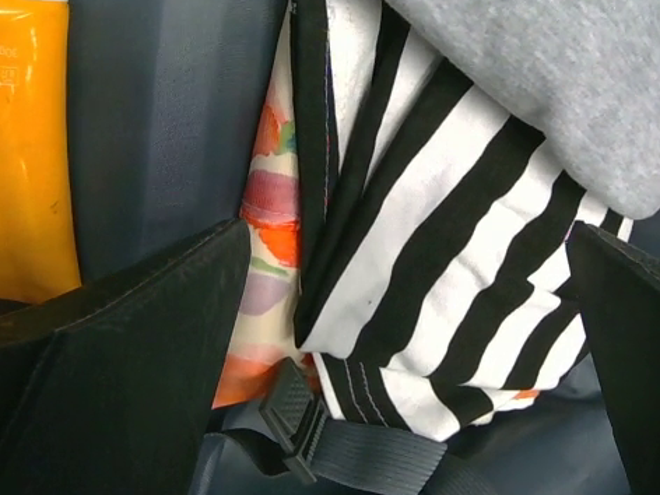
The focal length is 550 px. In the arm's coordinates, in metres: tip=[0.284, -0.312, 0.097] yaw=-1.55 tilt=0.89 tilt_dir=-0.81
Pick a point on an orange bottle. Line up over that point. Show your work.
Orange bottle: pixel (20, 150)
Going straight down, the gripper lands at: (328, 195)
Error right in the picture ≈ -0.076 m
Error up in the picture ≈ 0.027 m
Picture right, in the arm's axes = (cos(yaw), sin(yaw)) = (cos(-1.55), sin(-1.55)) = (0.021, -1.000)
Picture up, in the arm's axes = (-sin(yaw), cos(yaw)) = (1.000, 0.021)
Move = error right * picture right + error up * picture up = -0.076 * (0.021, -1.000) + 0.027 * (1.000, 0.021) = (0.025, 0.077) m
Goal = tip + move = (0.284, -0.312) + (0.025, 0.077) = (0.309, -0.235) m
Length of the move = sqrt(0.025^2 + 0.077^2) = 0.081 m
Lined up before moving (within 0.02 m)? 0.081 >= 0.02, so no
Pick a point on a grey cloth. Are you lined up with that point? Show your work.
Grey cloth: pixel (593, 11)
Going straight down, the gripper lands at: (328, 195)
Error right in the picture ≈ 0.071 m
Error up in the picture ≈ 0.057 m
Picture right, in the arm's axes = (cos(yaw), sin(yaw)) = (cos(-1.55), sin(-1.55)) = (0.021, -1.000)
Picture up, in the arm's axes = (-sin(yaw), cos(yaw)) = (1.000, 0.021)
Move = error right * picture right + error up * picture up = 0.071 * (0.021, -1.000) + 0.057 * (1.000, 0.021) = (0.058, -0.070) m
Goal = tip + move = (0.284, -0.312) + (0.058, -0.070) = (0.342, -0.382) m
Length of the move = sqrt(0.058^2 + (-0.070)^2) = 0.091 m
Lined up (within 0.02 m)? 0.091 >= 0.02, so no
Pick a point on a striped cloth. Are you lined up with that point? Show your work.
Striped cloth: pixel (439, 249)
Going straight down, the gripper lands at: (328, 195)
Error right in the picture ≈ 0.035 m
Error up in the picture ≈ -0.026 m
Picture right, in the arm's axes = (cos(yaw), sin(yaw)) = (cos(-1.55), sin(-1.55)) = (0.021, -1.000)
Picture up, in the arm's axes = (-sin(yaw), cos(yaw)) = (1.000, 0.021)
Move = error right * picture right + error up * picture up = 0.035 * (0.021, -1.000) + (-0.026) * (1.000, 0.021) = (-0.025, -0.036) m
Goal = tip + move = (0.284, -0.312) + (-0.025, -0.036) = (0.259, -0.348) m
Length of the move = sqrt((-0.025)^2 + (-0.036)^2) = 0.044 m
Lined up (within 0.02 m)? 0.044 >= 0.02, so no
